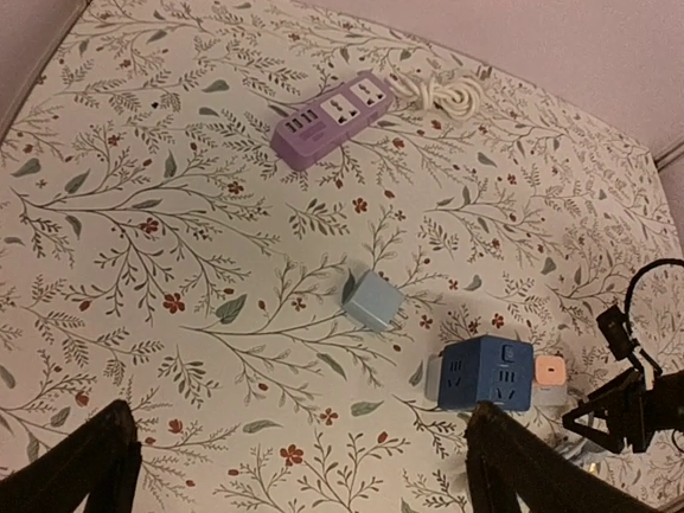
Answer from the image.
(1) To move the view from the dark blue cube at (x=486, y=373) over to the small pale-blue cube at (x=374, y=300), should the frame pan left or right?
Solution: left
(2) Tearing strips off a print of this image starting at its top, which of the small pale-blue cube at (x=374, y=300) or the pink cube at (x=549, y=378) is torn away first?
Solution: the small pale-blue cube
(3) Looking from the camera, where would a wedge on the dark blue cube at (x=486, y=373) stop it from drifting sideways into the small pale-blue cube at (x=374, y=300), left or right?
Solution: left
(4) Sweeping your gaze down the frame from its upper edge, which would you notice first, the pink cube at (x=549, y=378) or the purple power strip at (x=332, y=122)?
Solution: the purple power strip
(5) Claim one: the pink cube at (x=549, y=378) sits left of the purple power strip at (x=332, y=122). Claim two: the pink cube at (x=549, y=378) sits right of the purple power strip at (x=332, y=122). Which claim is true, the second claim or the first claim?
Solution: the second claim
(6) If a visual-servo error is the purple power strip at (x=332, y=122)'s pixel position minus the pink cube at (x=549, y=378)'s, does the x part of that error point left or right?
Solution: left
